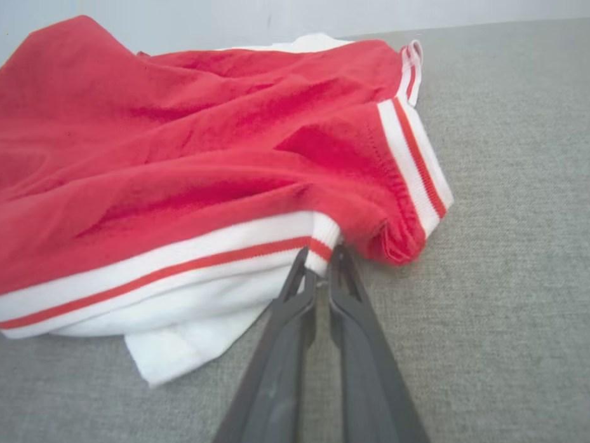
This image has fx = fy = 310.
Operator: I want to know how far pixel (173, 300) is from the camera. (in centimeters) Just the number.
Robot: 12.4
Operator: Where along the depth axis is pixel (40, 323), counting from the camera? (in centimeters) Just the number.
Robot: 13.0
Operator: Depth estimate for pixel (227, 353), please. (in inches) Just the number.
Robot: 4.7
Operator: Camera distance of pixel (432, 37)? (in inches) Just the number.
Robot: 11.7
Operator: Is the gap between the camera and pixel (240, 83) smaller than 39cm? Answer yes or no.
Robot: Yes.
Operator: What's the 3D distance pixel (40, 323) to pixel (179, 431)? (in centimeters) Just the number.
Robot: 7.3
